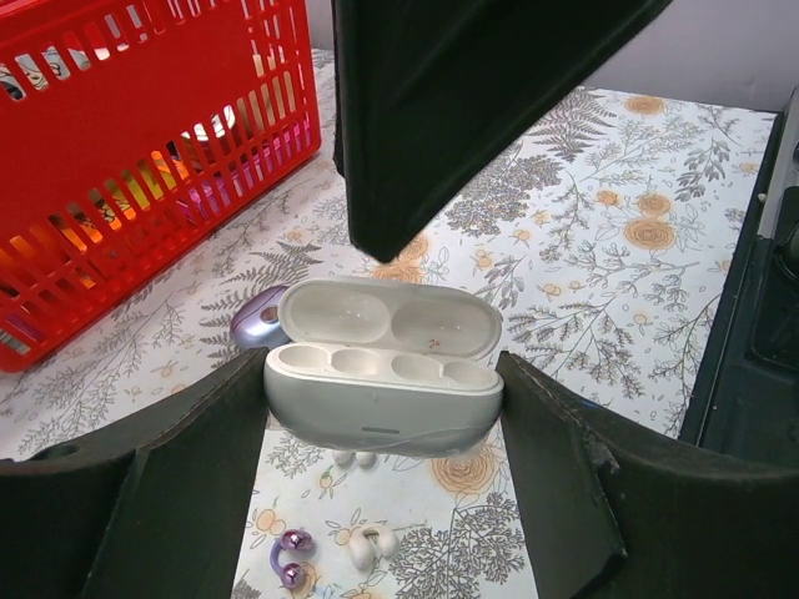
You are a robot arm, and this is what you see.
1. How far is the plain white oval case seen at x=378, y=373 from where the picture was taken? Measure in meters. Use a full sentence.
In camera coordinates, the plain white oval case seen at x=378, y=373 has a depth of 0.129 m.
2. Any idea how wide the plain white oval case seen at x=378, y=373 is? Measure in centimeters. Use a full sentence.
The span of the plain white oval case seen at x=378, y=373 from edge to edge is 6.4 cm.
